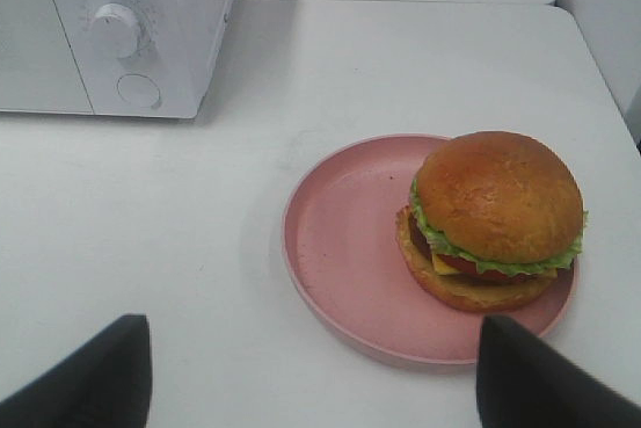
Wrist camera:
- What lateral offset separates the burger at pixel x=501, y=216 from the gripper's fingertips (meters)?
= 0.117 to the right
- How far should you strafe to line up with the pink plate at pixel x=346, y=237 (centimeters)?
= 2.9 to the right
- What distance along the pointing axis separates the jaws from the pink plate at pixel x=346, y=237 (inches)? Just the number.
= 12.1
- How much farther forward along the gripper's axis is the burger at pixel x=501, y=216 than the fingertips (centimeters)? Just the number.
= 22.4
